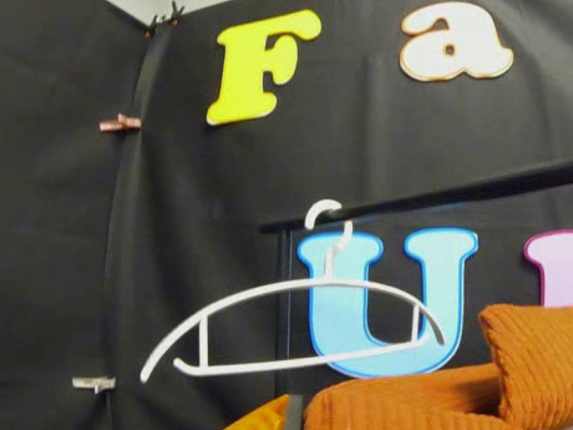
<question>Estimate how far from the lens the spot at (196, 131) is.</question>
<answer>Close to 926mm.</answer>
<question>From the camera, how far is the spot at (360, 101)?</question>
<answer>The depth is 765mm.</answer>
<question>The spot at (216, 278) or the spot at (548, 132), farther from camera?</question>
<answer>The spot at (216, 278), I'd say.</answer>
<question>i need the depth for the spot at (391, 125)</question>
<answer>The camera is 729mm from the spot at (391, 125).</answer>
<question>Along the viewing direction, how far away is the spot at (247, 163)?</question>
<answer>Roughly 844mm from the viewpoint.</answer>
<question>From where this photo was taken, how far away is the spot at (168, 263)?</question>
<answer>Estimated at 880mm.</answer>
